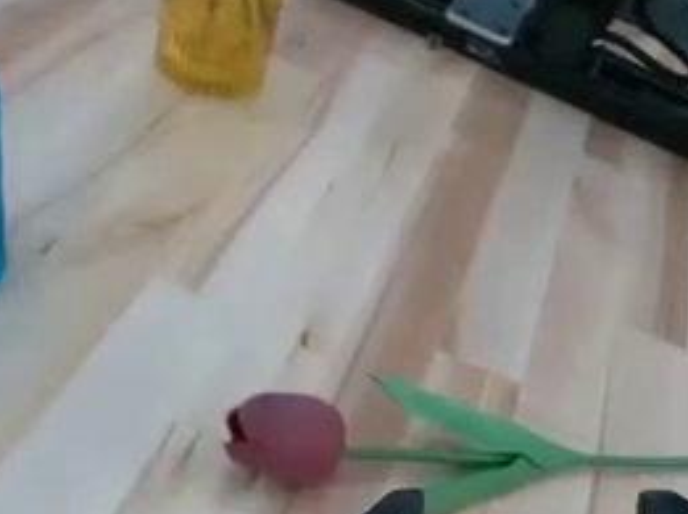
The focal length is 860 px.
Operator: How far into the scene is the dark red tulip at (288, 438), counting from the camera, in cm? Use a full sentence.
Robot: Seen from the camera, the dark red tulip at (288, 438) lies at a depth of 31.9 cm.
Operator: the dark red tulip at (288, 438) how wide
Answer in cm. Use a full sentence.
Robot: In reality, the dark red tulip at (288, 438) is 4.4 cm wide.
